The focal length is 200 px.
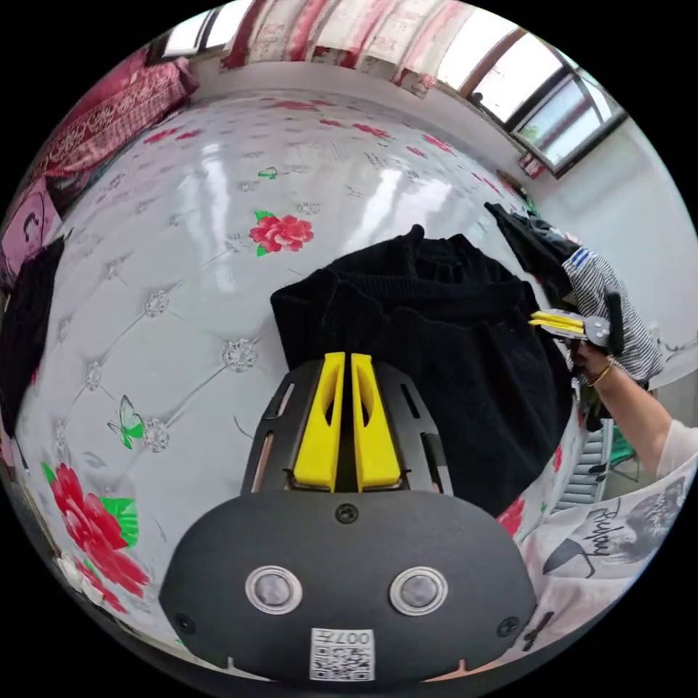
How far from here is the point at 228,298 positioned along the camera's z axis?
184 millimetres

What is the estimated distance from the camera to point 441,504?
0.047m

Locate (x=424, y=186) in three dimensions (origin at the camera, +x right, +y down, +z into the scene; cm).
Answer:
(18.4, -42.8, 39.8)

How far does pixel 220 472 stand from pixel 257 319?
14.9 centimetres

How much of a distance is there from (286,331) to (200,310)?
0.322ft

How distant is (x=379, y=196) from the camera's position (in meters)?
0.316

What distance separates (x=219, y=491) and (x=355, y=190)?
1.530 feet

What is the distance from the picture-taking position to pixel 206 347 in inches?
6.51

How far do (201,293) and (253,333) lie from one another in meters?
0.079

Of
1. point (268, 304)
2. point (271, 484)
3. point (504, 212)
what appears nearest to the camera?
point (271, 484)

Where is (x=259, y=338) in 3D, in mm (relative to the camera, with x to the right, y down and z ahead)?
(-90, -15, 185)

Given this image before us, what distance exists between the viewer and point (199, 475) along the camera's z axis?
13.1 centimetres

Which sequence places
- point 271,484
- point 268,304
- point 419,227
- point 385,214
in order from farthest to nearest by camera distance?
point 385,214 > point 419,227 > point 268,304 > point 271,484

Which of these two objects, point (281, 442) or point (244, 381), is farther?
point (244, 381)

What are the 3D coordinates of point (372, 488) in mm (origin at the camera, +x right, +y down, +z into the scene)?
(7, 45, 60)

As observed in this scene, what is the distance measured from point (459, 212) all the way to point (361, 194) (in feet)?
0.951

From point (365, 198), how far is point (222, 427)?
0.398 metres

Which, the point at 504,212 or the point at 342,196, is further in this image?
the point at 504,212

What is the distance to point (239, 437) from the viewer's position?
155mm

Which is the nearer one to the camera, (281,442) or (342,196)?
(281,442)

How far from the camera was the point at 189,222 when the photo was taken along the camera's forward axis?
19.0 cm

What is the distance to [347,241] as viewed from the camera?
25.4cm

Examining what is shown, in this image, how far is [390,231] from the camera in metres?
0.289
